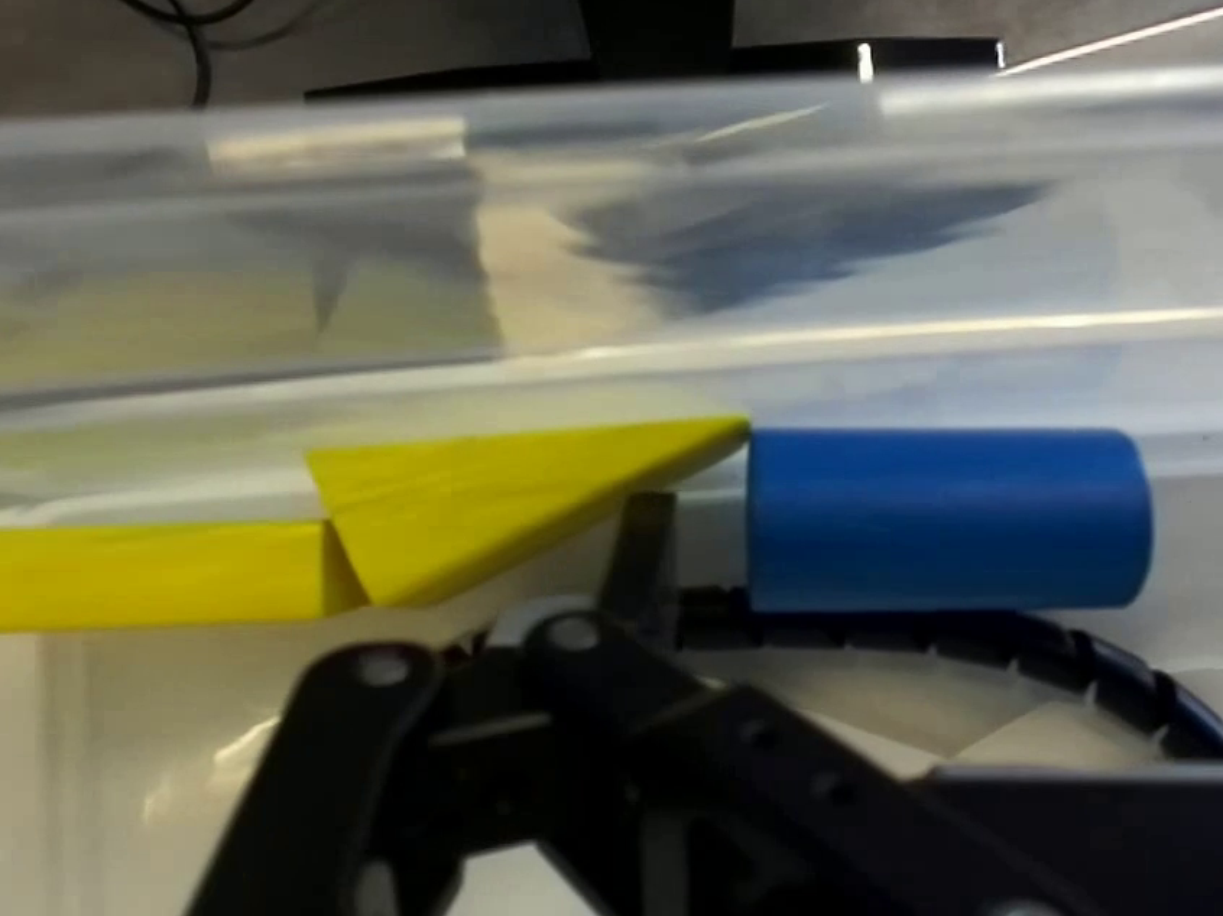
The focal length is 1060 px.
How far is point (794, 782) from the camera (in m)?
0.086
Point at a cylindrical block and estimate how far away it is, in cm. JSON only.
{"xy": [949, 522], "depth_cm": 16.2}
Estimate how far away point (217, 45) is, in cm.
104.9
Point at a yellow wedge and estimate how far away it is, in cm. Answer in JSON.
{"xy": [486, 503], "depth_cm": 15.3}
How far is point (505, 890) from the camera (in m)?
0.180
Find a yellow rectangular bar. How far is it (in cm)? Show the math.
Pixel: (110, 577)
Edge pixels: (116, 524), (119, 627)
Span in pixels = √((119 - 116)² + (627 - 524)²) = 103 px
Actual span ≈ 1.4 cm
Distance from the camera = focal length × actual span / span in pixels = 1060 × 1.4 / 103 = 14.4 cm
